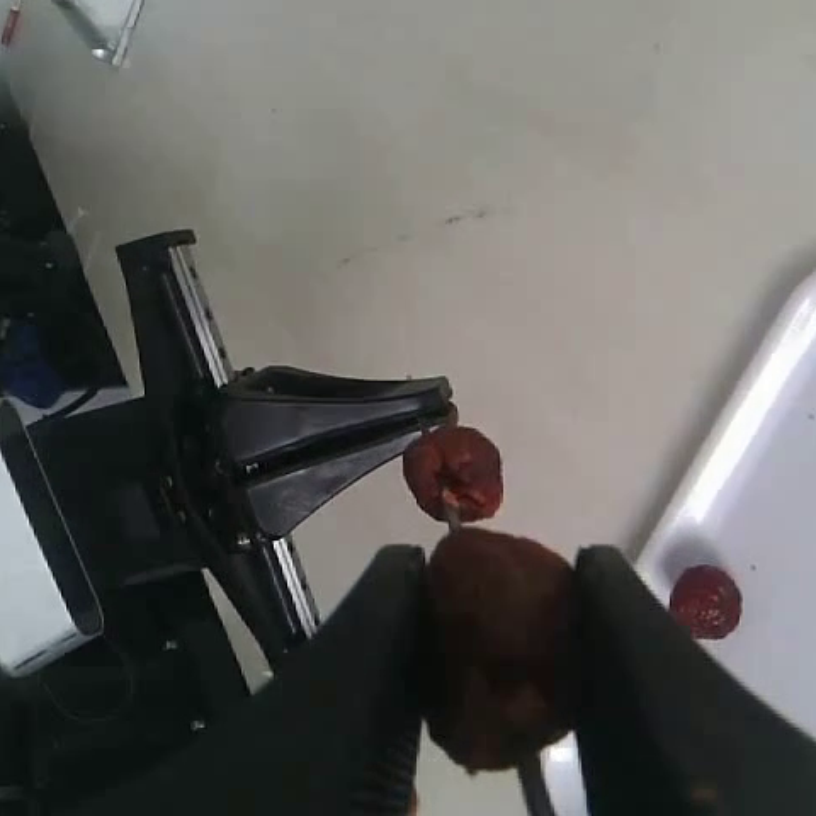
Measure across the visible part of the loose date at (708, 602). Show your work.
True size: about 2.6 cm
Edges: (680, 574), (734, 628)
Apparent size = sqrt((734 - 680)^2 + (628 - 574)^2) = 76 px
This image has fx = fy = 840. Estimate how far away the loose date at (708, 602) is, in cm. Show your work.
Distance = focal length * true size / apparent size = 840 * 2.6 / 76 = 28.7 cm
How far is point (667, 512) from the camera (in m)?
0.34
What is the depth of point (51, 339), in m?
1.12
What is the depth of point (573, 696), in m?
0.10
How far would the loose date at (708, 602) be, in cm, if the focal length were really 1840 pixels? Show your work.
Distance = focal length * true size / apparent size = 1840 * 2.6 / 76 = 62.9 cm
